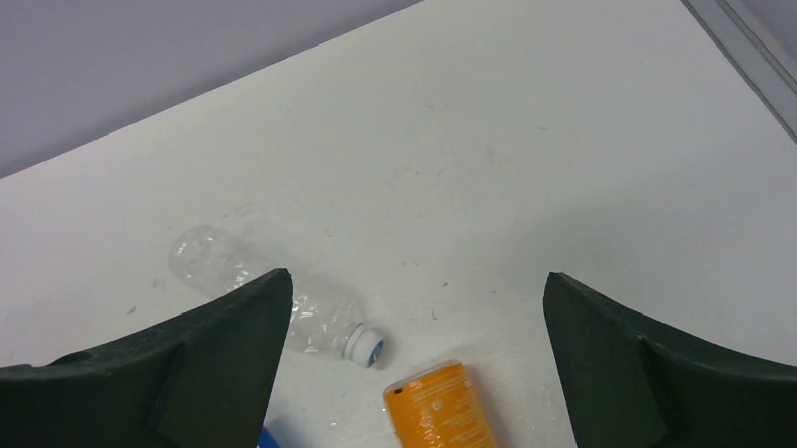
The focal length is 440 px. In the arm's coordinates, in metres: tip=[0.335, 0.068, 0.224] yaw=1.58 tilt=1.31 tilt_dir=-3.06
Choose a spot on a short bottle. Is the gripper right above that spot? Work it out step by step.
Short bottle: pixel (215, 262)
Where the gripper would land: (499, 360)
Offset right in the picture ≈ -0.242 m
Offset up in the picture ≈ 0.087 m
Picture right, in the arm's axes = (cos(yaw), sin(yaw)) = (cos(1.58), sin(1.58)) = (-0.009, 1.000)
Picture up, in the arm's axes = (-sin(yaw), cos(yaw)) = (-1.000, -0.009)
Move = offset right × picture right + offset up × picture up = -0.242 × (-0.009, 1.000) + 0.087 × (-1.000, -0.009) = (-0.085, -0.243) m
Goal = tip + move = (0.335, 0.068) + (-0.085, -0.243) = (0.250, -0.175) m
Length of the move = √((-0.085)² + (-0.243)²) = 0.257 m
Lined up (within 0.02 m)? 0.257 ≥ 0.02, so no
